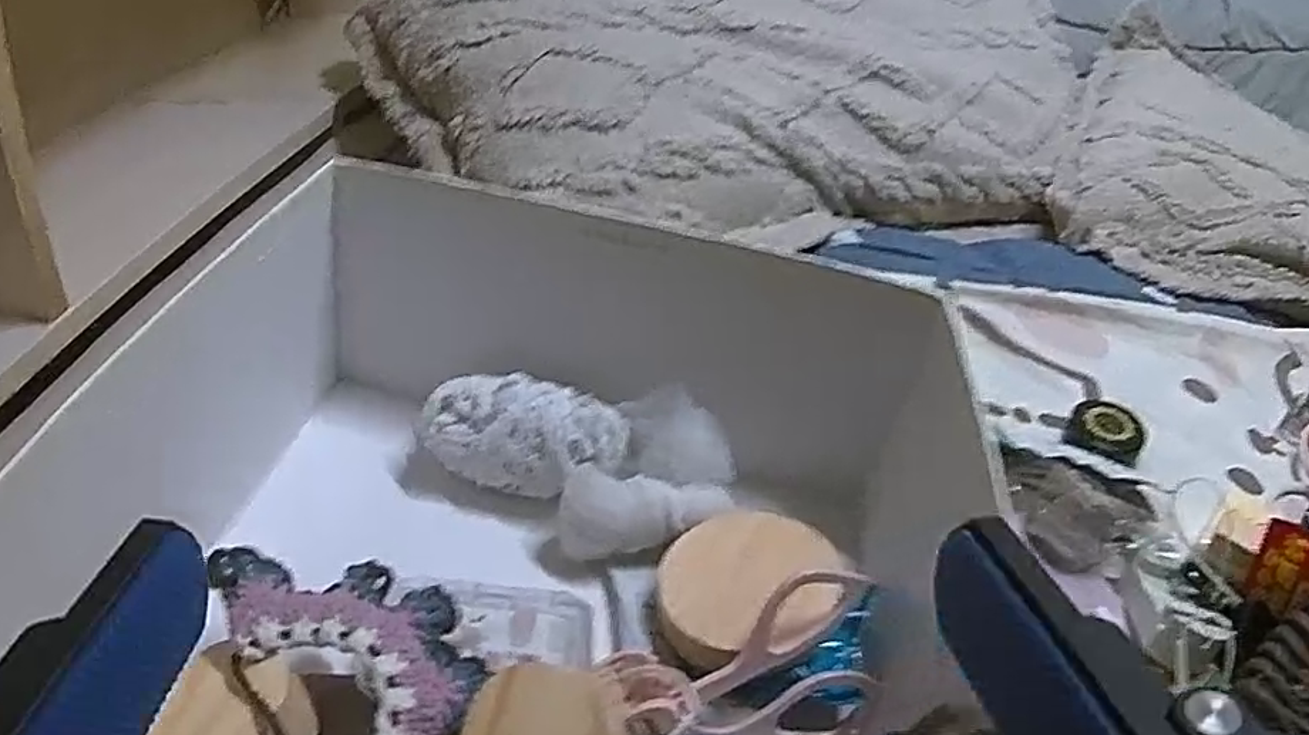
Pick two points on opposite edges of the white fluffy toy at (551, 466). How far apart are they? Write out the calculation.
Actual size ~ 12.2 cm
Endpoints: (431, 456), (729, 483)
Size in the image = sqrt((729 - 431)**2 + (483 - 456)**2) = 299 px
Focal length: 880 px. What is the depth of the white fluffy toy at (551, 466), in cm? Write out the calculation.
Distance from the camera = focal length * actual size / size in the image = 880 * 12.2 / 299 = 35.9 cm
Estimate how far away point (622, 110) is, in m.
0.55
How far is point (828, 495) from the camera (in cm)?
37.7
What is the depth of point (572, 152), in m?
0.53
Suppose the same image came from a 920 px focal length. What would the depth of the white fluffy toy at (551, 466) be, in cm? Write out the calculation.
Distance from the camera = focal length * actual size / size in the image = 920 * 12.2 / 299 = 37.5 cm
